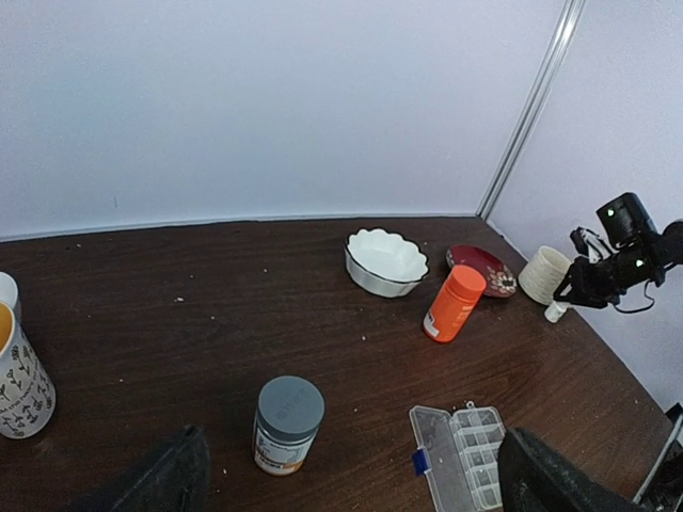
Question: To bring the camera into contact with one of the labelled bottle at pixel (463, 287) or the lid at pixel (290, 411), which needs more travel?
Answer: the labelled bottle

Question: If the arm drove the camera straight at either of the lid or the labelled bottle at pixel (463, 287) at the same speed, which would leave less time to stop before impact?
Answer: the lid

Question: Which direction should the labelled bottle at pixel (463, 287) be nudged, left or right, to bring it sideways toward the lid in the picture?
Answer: left

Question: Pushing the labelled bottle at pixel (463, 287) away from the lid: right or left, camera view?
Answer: right

